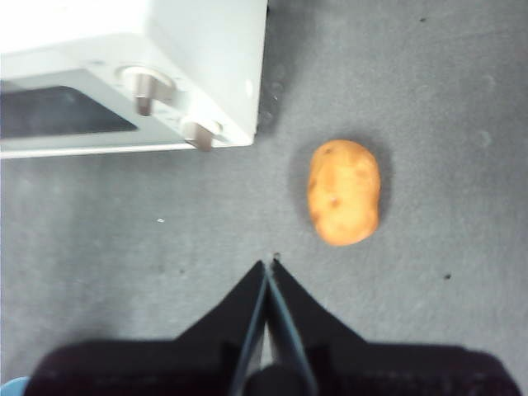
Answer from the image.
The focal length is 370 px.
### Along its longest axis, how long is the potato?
I'd put the potato at 88 millimetres.

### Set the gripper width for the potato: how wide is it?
roughly 58 millimetres

